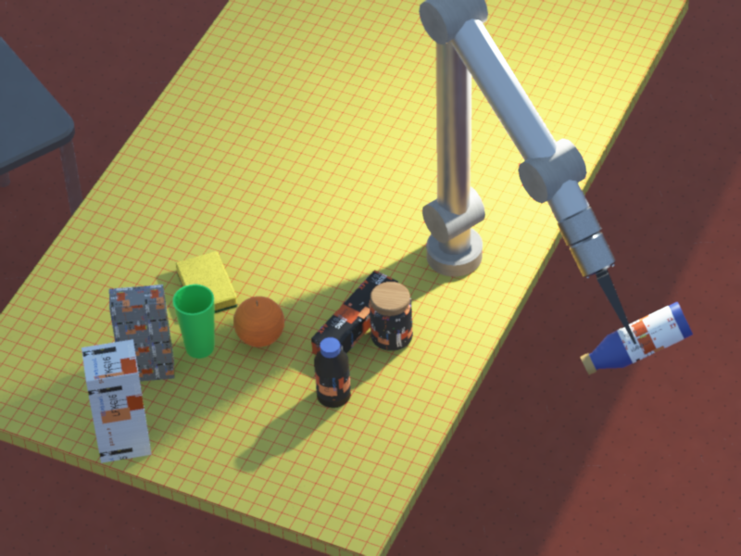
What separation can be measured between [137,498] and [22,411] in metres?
0.943

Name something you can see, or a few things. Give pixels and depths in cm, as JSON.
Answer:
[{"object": "bottle", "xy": [646, 338], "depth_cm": 381.9}, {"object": "sponge", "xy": [208, 277], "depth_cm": 418.1}]

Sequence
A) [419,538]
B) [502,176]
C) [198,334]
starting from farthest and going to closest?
[419,538]
[502,176]
[198,334]

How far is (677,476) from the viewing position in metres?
4.935

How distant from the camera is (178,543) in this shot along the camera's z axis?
4.874m

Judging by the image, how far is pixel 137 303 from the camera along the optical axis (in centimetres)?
394.1

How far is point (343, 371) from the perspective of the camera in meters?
3.964

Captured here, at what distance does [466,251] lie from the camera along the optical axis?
4185 millimetres

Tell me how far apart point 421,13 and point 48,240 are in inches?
70.72

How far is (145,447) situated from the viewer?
395.3cm

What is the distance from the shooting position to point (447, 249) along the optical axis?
4175 millimetres

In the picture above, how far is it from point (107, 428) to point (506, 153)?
90.3 cm

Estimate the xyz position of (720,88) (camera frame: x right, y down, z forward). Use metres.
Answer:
(0.766, -0.415, 5.657)

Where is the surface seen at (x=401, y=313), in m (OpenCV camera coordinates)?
(0.048, 0.056, 4.034)

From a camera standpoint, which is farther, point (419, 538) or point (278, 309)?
point (419, 538)

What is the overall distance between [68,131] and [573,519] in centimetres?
122.2

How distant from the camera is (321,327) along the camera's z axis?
408.2cm
